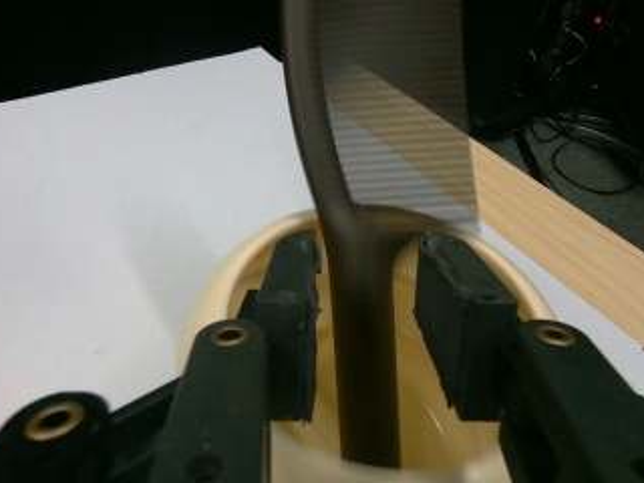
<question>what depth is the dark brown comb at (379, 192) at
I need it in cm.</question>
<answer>Around 10.0 cm</answer>
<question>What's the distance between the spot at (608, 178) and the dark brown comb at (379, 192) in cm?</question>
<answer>Around 162.9 cm</answer>
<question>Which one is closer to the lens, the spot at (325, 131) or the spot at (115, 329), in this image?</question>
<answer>The spot at (325, 131)</answer>
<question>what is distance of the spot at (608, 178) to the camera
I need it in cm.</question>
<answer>Around 141.8 cm</answer>
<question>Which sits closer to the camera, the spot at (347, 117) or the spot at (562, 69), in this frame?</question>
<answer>The spot at (347, 117)</answer>
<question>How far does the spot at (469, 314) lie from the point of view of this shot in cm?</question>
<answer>Around 7.3 cm</answer>
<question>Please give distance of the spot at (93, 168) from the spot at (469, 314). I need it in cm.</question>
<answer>Around 29.0 cm</answer>
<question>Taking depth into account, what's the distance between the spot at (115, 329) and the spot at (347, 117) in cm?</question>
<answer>Around 17.0 cm</answer>
